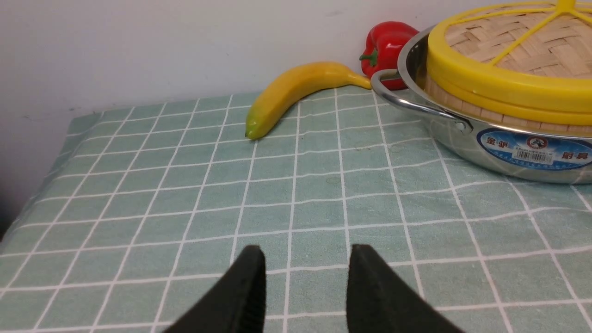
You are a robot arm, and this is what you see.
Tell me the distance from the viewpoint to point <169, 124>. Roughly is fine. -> The camera is 53 cm from point <169, 124>.
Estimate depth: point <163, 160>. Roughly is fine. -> Maybe 46 cm.
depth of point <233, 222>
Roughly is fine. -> Somewhere near 37 cm.
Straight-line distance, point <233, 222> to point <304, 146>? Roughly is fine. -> 12 cm or so.
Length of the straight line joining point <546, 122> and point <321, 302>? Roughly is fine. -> Roughly 20 cm in a straight line.
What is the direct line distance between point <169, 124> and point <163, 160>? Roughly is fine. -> It comes to 8 cm.
